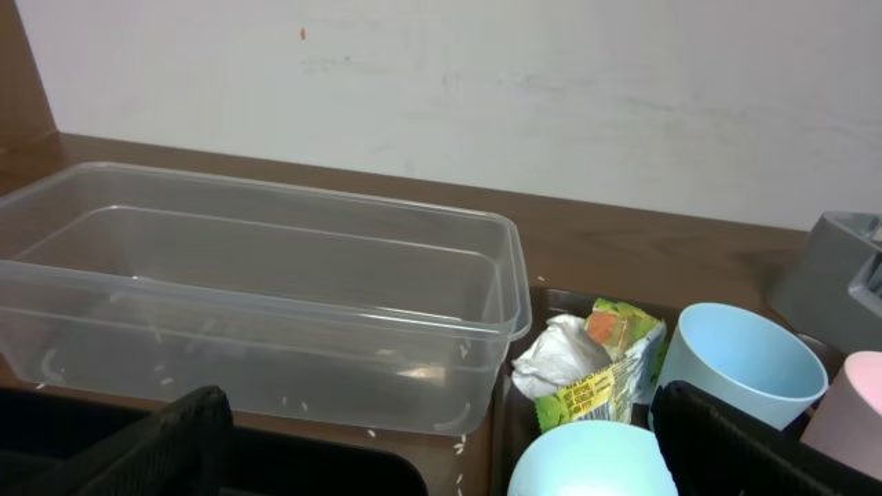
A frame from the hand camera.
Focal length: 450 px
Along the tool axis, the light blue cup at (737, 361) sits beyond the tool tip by 15.0 cm.
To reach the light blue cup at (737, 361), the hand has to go right.
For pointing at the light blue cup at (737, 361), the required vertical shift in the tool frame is down.
